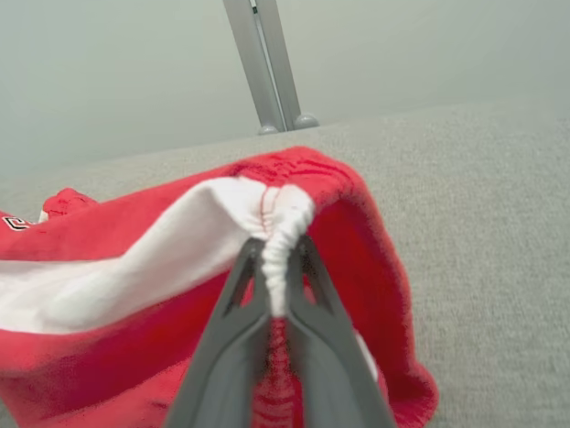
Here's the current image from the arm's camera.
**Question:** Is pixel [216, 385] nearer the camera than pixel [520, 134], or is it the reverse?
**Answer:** pixel [216, 385]

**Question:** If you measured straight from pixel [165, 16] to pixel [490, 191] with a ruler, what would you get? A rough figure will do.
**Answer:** 58 cm

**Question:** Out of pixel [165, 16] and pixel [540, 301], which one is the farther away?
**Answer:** pixel [165, 16]

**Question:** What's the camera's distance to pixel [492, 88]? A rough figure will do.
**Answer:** 68 cm

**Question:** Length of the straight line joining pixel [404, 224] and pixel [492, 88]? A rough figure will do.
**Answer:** 51 cm

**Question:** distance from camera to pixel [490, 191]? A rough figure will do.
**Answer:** 27 cm

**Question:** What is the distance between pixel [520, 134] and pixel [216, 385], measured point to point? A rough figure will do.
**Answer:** 32 cm

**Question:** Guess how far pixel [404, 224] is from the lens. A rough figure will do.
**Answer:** 26 cm

